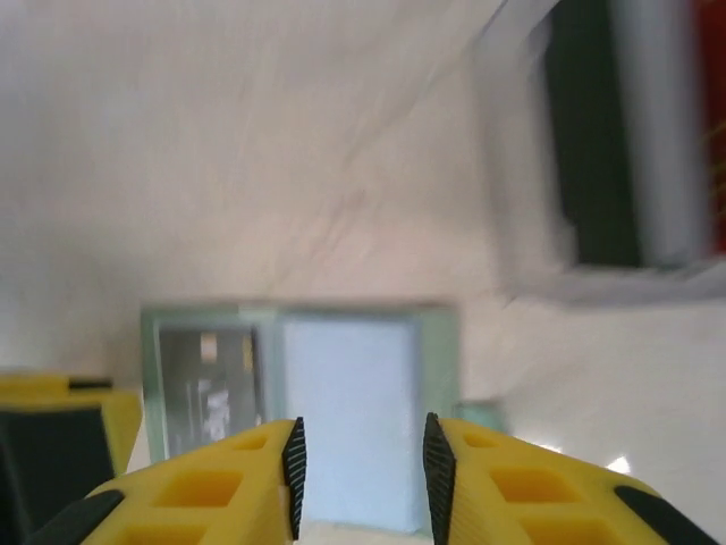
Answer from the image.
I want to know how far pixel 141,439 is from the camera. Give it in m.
0.238 m

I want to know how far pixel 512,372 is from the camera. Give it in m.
0.185 m

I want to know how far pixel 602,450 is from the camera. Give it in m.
0.178 m

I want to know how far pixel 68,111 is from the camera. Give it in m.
0.230 m

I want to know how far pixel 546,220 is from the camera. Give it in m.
0.175 m

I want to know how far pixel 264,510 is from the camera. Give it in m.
0.062 m

